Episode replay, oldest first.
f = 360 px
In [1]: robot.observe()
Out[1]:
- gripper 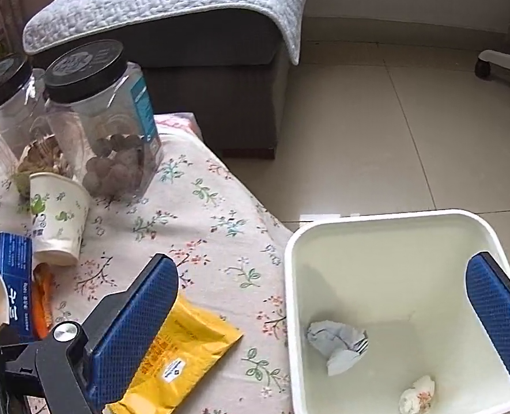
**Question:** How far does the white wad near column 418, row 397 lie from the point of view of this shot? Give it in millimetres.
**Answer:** 421 millimeters.

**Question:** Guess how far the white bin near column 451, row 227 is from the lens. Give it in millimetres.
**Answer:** 345 millimeters.

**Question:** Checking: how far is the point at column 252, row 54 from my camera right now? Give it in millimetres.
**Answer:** 562 millimeters.

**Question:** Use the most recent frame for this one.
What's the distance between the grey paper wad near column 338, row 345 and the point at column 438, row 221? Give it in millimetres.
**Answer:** 247 millimeters.

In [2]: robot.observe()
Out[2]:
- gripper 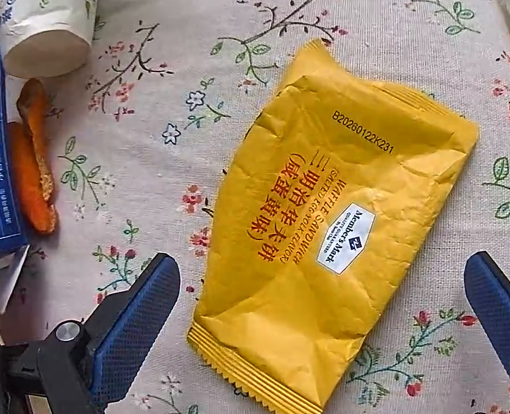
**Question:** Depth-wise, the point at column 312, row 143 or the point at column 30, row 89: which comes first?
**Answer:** The point at column 312, row 143.

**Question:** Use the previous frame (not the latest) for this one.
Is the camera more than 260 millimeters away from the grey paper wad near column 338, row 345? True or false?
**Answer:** True.

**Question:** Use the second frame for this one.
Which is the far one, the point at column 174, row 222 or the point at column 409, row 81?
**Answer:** The point at column 174, row 222.

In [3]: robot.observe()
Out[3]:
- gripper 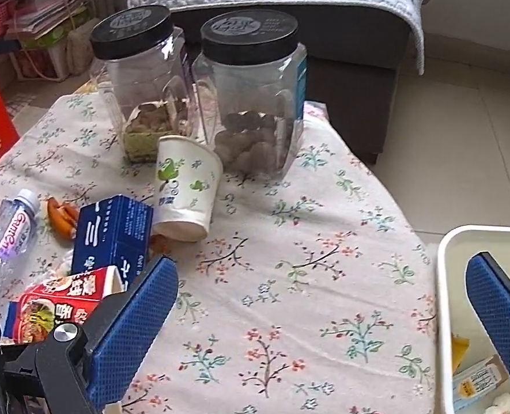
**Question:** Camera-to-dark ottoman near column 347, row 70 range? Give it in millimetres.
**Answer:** 577 millimeters.

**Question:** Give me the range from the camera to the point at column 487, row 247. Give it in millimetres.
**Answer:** 315 millimeters.

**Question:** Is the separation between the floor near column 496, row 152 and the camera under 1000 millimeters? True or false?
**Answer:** True.

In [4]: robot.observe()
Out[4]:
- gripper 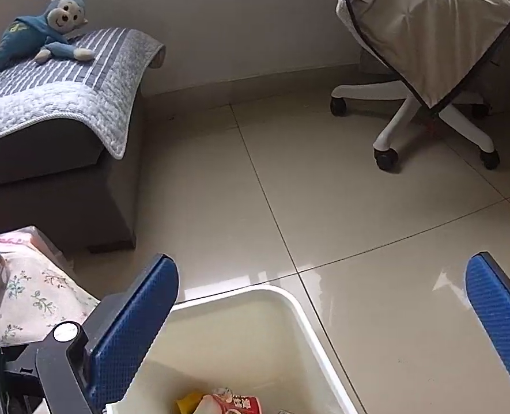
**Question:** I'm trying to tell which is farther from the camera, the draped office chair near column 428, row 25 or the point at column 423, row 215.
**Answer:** The point at column 423, row 215.

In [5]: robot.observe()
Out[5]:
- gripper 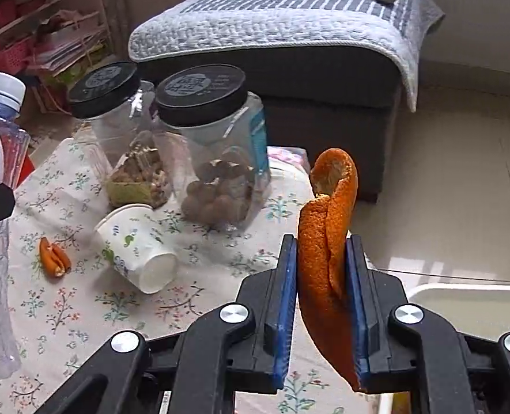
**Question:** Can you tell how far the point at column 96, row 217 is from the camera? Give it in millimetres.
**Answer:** 452 millimeters.

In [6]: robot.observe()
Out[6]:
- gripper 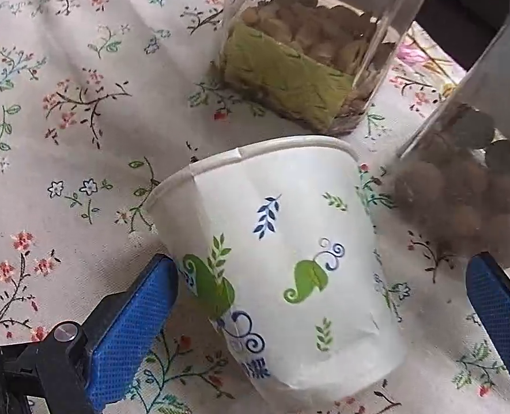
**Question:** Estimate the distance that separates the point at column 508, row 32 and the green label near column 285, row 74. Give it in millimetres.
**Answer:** 105 millimeters.

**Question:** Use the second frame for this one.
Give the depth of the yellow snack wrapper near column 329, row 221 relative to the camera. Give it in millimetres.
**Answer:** 121 millimeters.

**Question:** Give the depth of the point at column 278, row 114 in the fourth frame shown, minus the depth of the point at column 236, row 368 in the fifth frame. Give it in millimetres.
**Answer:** 1102 millimeters.

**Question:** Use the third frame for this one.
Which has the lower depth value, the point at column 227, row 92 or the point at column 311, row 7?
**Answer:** The point at column 227, row 92.

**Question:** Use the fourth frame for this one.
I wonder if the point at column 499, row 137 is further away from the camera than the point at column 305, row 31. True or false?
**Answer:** False.

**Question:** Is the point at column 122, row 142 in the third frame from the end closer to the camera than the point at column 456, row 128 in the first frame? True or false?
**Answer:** True.

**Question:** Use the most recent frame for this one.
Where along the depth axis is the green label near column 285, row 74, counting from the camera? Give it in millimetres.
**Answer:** 164 millimeters.

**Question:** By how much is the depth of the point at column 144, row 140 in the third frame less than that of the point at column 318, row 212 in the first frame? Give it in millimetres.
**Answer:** 294 millimeters.

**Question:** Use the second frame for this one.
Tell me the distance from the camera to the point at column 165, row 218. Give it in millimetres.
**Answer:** 149 millimeters.

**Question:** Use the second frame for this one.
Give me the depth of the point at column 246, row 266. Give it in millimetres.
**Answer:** 126 millimeters.

